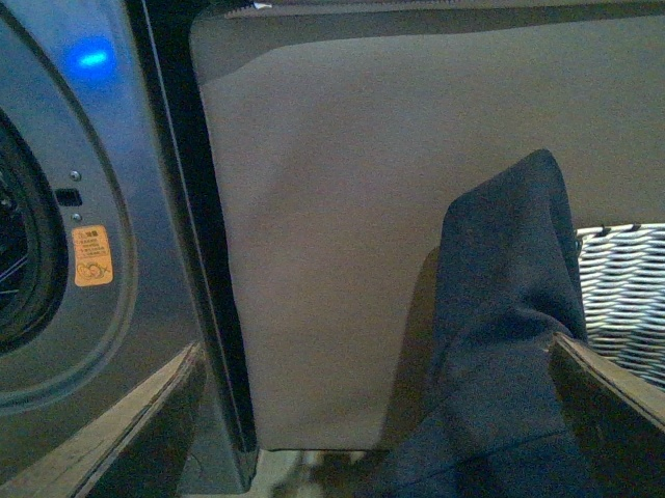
Input: Give the distance from the end effector fingertips to the washing machine seen at [95, 156].
Output: 12.7 in
Input: State the lateral offset of the white wicker basket seen at [623, 301] with respect to the gripper tips.
Output: Right 10.9 in
Input: By how much should the gripper move forward to bring its tips level with the white wicker basket seen at [623, 301]?
Output: 9.8 in
